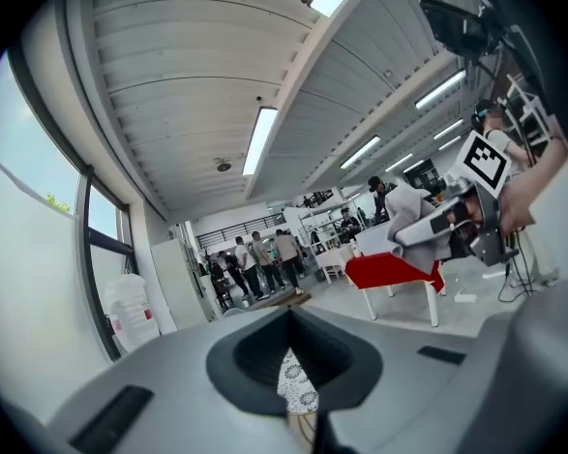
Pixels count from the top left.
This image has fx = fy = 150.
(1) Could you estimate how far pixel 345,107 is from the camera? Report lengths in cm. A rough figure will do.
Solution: 195 cm
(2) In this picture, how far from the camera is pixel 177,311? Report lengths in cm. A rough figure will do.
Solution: 147 cm
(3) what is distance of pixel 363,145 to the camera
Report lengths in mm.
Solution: 2783 mm
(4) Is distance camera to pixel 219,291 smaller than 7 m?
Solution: yep
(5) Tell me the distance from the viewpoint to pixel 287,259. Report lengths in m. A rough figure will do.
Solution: 2.99 m
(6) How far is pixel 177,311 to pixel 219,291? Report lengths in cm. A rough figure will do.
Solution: 160 cm
